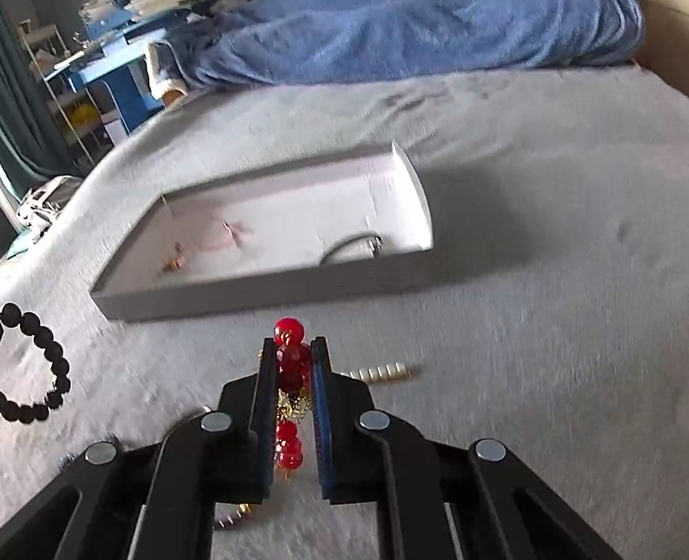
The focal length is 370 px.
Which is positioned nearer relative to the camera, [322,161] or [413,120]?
[322,161]

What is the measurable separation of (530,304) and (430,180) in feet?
0.629

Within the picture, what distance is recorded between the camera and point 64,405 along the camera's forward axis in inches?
9.10

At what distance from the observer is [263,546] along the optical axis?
149 millimetres

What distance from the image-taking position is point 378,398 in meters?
0.209

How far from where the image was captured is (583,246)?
26.1 centimetres

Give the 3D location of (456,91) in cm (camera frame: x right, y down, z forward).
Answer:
(21.4, -33.7, 59.5)

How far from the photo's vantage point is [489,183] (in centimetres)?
35.4

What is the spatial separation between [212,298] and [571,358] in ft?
0.838

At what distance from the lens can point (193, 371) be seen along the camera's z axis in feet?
0.804

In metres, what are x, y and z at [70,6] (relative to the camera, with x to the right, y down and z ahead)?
(-1.500, -1.571, 1.235)

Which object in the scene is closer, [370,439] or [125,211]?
[370,439]

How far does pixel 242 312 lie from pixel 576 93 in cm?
67.5

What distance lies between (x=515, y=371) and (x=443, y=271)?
0.328ft

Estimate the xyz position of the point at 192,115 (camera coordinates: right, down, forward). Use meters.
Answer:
(-0.358, -0.399, 0.780)

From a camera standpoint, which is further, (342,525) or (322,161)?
(322,161)

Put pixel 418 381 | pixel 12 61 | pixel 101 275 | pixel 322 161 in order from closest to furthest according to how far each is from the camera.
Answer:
pixel 418 381 < pixel 101 275 < pixel 322 161 < pixel 12 61

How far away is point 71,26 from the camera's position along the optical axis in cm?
132.3

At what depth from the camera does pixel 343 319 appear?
0.259m

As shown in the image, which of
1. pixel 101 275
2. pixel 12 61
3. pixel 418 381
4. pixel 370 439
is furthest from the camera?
pixel 12 61

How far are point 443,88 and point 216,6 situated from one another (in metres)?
1.288

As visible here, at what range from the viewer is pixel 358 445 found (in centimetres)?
7.3

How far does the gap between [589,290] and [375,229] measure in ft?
0.621
